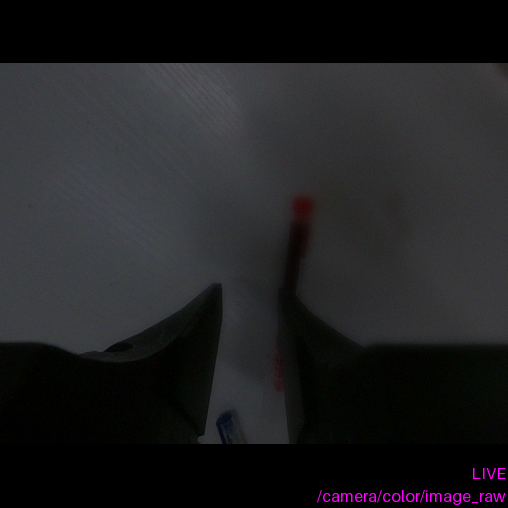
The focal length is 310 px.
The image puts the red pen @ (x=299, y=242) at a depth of 152 millimetres.
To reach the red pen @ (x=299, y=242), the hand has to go right.
